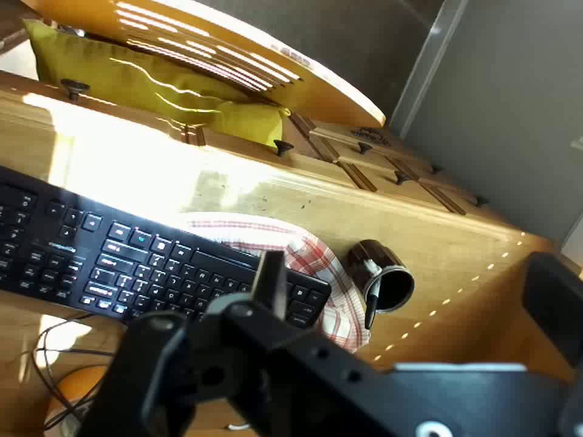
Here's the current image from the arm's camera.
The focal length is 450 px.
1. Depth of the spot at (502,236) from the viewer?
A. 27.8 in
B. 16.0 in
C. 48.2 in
A. 27.8 in
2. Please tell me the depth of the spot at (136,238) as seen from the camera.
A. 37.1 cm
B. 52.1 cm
B. 52.1 cm
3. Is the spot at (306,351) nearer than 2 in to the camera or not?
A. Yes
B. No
B. No
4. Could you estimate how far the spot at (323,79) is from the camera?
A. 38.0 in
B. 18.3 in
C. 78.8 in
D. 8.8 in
B. 18.3 in
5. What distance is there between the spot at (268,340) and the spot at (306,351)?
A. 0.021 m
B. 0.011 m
B. 0.011 m
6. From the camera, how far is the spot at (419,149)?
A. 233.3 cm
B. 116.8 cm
B. 116.8 cm
